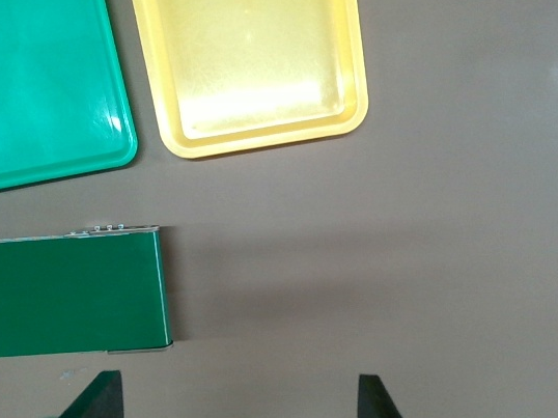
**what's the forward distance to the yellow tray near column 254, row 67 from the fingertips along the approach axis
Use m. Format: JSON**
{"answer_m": 0.377}

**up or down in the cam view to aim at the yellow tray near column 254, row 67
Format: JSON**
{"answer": "up"}

